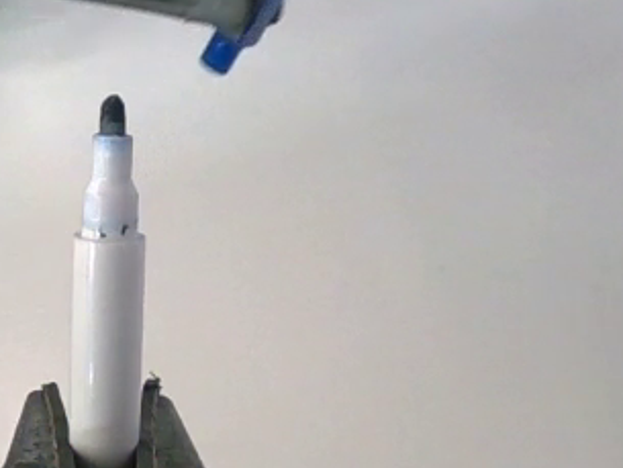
1. Tell me which of the spot at (135, 29) and the spot at (613, 346) sits nearer to the lens.
the spot at (613, 346)
2. Tell me which of the spot at (436, 203) and the spot at (544, 446) sits nearer to the lens.
the spot at (544, 446)
3. Please report the distance between the lens and the spot at (581, 260). In mm, please. A rough figure will do. Write numbers in words.
four hundred sixteen millimetres
